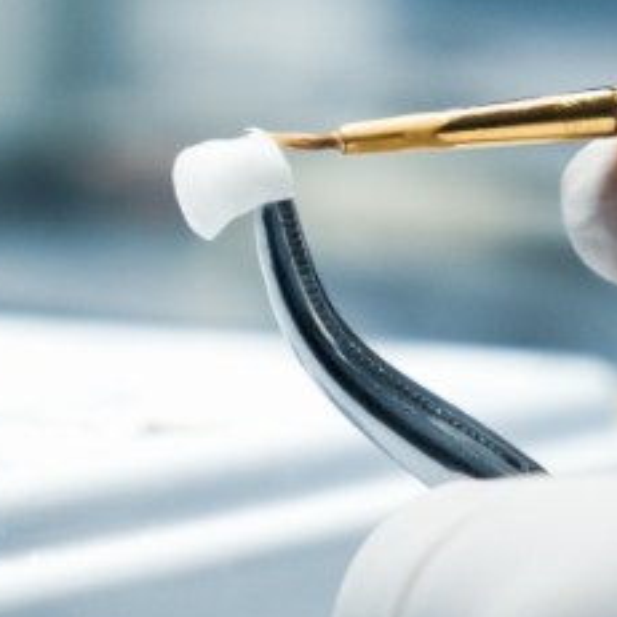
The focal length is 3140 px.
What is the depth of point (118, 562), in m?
0.265
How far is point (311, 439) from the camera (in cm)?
28.8
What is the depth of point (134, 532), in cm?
26.9
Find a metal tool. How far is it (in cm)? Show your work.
Pixel: (369, 372)
Endpoints: (257, 212), (474, 476)
Apparent size = √((474 - 257)² + (476 - 212)²) = 342 px
Physical size ≈ 2.9 cm
Depth = focal length · physical size / apparent size = 3140 · 2.9 / 342 = 26.6 cm
